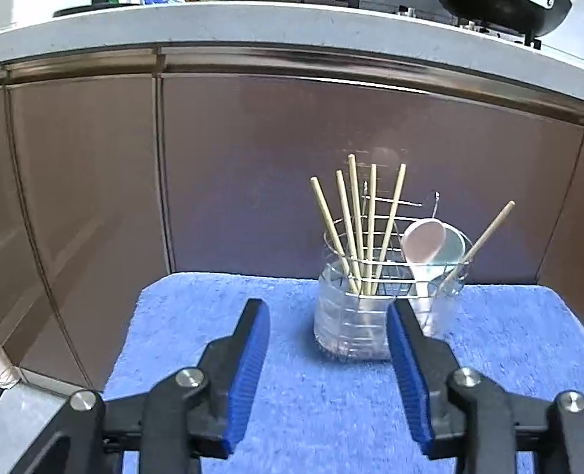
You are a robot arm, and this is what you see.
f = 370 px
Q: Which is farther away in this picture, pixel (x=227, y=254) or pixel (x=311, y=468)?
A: pixel (x=227, y=254)
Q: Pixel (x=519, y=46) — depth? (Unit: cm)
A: ~32.0 cm
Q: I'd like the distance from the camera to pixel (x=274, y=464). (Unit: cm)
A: ~26.4 cm
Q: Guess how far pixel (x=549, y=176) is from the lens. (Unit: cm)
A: ~40.7 cm
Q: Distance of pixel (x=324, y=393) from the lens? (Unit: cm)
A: ~33.3 cm
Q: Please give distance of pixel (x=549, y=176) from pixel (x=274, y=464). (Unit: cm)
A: ~47.7 cm
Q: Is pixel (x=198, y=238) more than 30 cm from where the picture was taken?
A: yes
